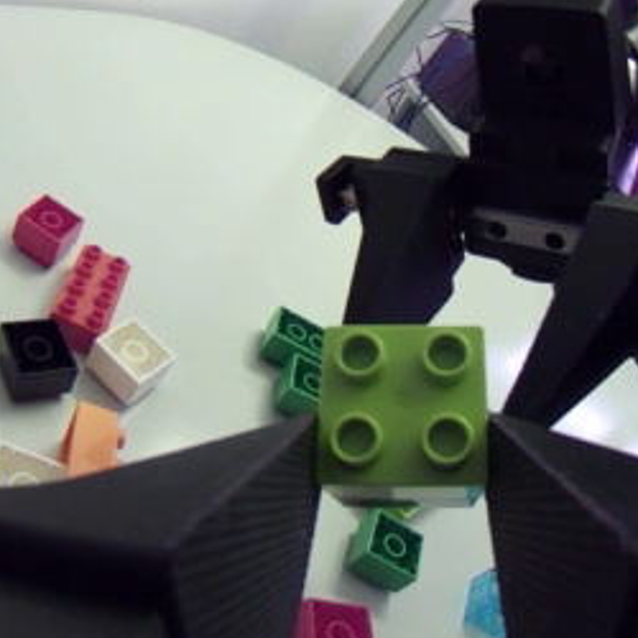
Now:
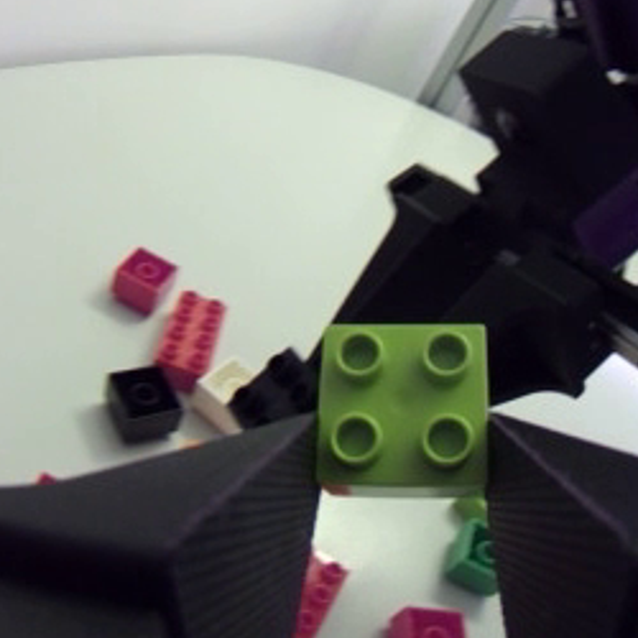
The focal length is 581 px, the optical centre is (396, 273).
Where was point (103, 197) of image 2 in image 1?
[14, 144]
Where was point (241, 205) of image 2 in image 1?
[153, 168]
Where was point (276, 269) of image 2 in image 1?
[184, 235]
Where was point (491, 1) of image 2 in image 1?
[422, 2]
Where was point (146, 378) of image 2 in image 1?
[40, 332]
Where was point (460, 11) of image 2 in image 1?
[390, 8]
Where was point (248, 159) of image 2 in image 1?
[166, 124]
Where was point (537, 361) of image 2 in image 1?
moved
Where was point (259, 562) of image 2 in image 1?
on the gripper
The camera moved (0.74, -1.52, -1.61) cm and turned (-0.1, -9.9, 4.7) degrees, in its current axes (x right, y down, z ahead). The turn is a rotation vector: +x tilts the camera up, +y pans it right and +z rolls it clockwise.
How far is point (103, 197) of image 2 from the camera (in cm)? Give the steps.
Same point in image 1: (14, 144)
Lens distortion: too large to triangulate
Estimated depth ~ 39.8 cm
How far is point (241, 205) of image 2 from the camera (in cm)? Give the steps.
Same point in image 1: (153, 168)
Lens distortion: too large to triangulate
Estimated depth ~ 48.2 cm
